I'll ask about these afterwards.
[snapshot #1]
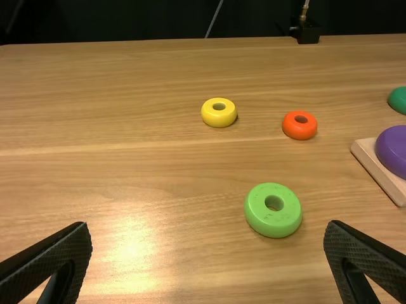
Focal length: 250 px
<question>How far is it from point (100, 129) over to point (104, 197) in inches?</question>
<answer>5 inches</answer>
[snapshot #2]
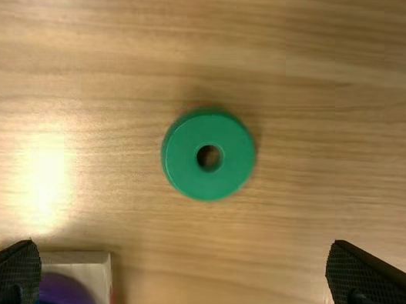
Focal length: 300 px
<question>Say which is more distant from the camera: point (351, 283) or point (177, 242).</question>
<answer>point (177, 242)</answer>
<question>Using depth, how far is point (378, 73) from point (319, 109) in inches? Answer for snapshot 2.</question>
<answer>2 inches</answer>
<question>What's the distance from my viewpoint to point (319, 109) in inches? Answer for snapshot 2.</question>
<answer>8 inches</answer>
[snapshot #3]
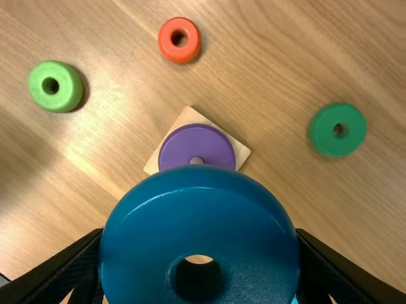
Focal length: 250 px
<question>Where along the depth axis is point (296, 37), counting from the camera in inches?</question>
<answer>10 inches</answer>
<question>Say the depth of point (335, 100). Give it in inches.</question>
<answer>11 inches</answer>
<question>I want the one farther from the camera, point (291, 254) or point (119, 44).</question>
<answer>point (119, 44)</answer>
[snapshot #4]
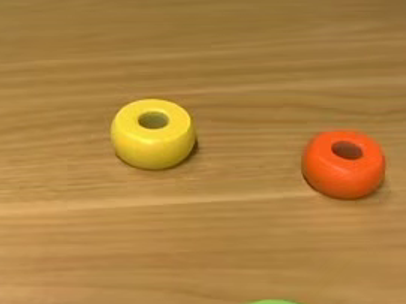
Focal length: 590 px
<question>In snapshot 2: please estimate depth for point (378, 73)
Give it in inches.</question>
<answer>8 inches</answer>
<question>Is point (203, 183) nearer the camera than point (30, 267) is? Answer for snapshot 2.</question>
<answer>no</answer>
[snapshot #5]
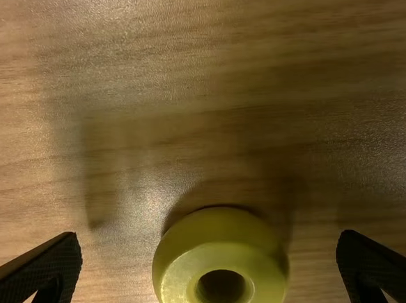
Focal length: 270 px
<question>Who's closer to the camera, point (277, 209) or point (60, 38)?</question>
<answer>point (60, 38)</answer>
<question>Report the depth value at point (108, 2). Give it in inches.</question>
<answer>3 inches</answer>
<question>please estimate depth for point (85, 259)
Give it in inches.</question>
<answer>4 inches</answer>
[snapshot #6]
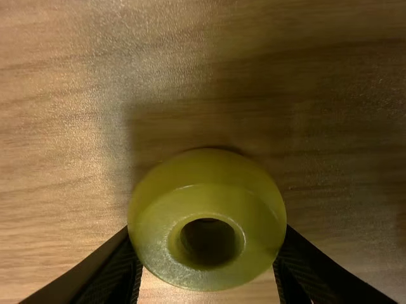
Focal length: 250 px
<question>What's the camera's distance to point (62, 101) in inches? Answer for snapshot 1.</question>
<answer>15 inches</answer>
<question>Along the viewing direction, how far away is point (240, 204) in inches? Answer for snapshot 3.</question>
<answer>3 inches</answer>
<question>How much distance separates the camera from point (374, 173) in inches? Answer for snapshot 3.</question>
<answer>11 inches</answer>
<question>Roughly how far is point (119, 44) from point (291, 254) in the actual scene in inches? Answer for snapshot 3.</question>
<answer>10 inches</answer>
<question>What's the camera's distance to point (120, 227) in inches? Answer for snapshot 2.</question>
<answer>8 inches</answer>
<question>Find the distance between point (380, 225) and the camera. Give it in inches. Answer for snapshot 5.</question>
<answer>4 inches</answer>
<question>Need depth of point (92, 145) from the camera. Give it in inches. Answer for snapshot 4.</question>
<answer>14 inches</answer>
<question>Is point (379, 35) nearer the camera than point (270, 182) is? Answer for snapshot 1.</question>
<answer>no</answer>
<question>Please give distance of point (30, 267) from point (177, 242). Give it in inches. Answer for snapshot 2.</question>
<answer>5 inches</answer>
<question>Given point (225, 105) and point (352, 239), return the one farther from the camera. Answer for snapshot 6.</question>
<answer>point (352, 239)</answer>
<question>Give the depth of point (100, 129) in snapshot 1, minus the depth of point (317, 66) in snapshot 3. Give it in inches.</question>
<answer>3 inches</answer>
